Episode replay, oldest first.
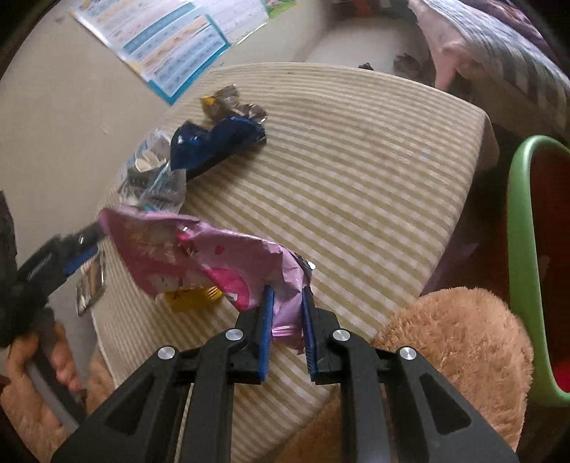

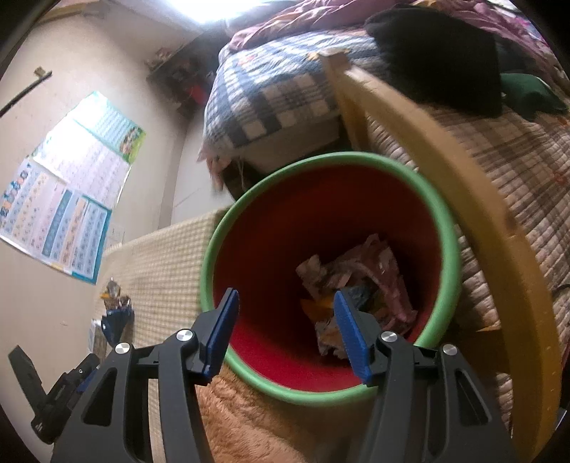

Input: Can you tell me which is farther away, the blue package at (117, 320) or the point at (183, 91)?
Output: point at (183, 91)
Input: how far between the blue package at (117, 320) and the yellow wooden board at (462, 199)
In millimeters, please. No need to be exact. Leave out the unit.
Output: 505
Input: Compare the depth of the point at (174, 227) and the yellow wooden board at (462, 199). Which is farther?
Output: point at (174, 227)
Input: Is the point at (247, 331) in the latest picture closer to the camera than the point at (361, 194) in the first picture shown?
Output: nope
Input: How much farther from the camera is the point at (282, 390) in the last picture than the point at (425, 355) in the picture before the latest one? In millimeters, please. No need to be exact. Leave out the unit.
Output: 68
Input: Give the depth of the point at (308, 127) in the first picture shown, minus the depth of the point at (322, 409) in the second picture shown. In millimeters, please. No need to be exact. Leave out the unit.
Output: 47
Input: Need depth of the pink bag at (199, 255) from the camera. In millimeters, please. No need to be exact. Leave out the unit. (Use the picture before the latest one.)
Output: 110
